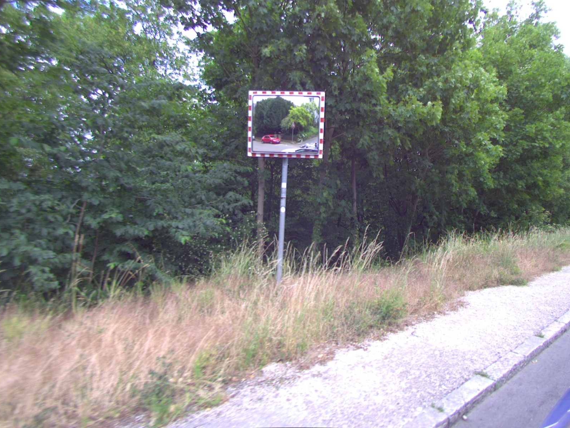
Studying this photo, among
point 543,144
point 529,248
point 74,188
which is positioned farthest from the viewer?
point 543,144

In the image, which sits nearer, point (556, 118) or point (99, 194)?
point (99, 194)

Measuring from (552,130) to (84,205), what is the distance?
54.1 feet

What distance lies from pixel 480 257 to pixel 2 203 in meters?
8.66

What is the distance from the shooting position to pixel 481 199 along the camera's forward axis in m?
14.9

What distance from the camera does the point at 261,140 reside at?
5.22m

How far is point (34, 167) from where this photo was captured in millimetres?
6162

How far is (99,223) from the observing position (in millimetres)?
5155

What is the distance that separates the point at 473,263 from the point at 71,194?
25.7 feet

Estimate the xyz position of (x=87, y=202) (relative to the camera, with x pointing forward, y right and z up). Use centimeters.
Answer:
(550, -300, 17)

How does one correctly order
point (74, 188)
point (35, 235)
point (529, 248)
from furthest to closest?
1. point (529, 248)
2. point (74, 188)
3. point (35, 235)

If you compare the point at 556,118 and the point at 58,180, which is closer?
the point at 58,180

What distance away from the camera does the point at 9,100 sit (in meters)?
5.32

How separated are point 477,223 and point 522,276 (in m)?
8.74

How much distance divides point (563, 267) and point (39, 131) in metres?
12.2

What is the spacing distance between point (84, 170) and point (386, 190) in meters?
12.4

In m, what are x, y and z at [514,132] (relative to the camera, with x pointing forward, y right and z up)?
(13.32, 8.90, 3.01)

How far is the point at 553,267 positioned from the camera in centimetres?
923

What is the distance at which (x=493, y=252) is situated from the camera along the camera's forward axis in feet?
28.8

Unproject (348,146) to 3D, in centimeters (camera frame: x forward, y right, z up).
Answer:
(926, 169, 171)

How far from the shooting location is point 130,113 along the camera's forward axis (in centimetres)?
520

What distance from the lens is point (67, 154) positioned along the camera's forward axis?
5.12 meters

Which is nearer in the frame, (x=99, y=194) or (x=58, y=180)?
(x=58, y=180)
